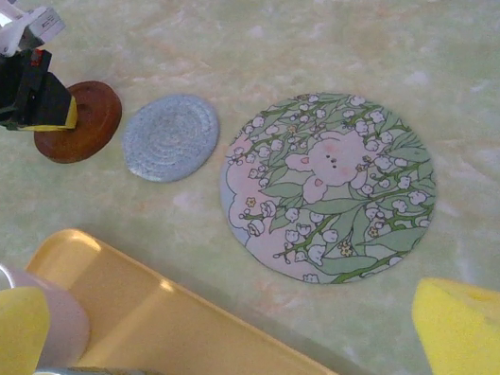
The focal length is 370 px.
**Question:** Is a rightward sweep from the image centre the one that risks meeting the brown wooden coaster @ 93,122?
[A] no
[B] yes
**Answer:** A

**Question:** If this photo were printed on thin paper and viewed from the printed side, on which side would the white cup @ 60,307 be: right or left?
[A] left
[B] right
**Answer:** A

